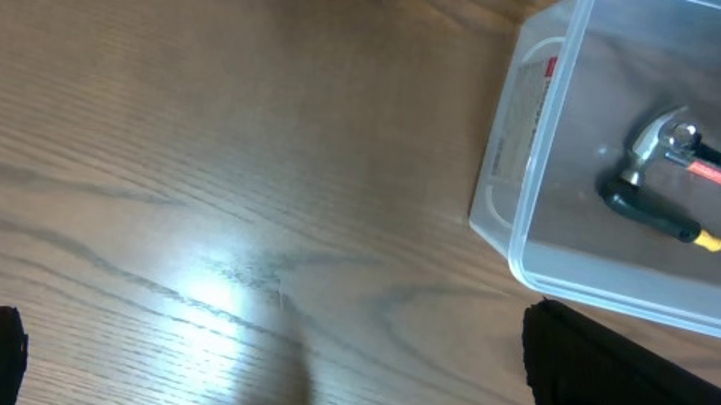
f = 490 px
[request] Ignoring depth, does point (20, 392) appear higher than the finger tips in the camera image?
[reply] Nope.
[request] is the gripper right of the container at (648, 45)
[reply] Nope.
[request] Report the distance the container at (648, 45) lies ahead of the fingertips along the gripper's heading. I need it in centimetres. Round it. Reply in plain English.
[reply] The container at (648, 45) lies ahead of the gripper tips, along the gripper axis, by 28 centimetres.
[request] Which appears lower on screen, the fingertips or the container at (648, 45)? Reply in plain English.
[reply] In the image, the fingertips appear lower than the container at (648, 45).
